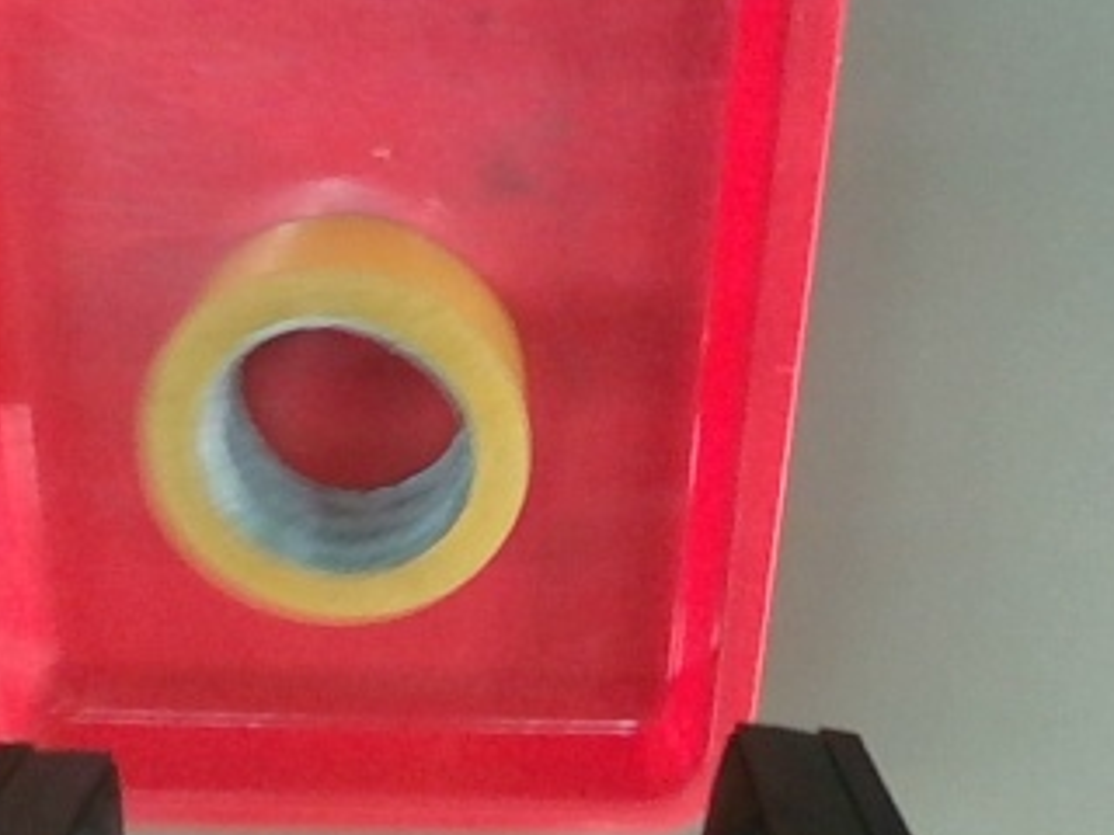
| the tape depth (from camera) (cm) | 41.3 |
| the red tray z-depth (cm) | 38.6 |
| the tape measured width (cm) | 11.3 |
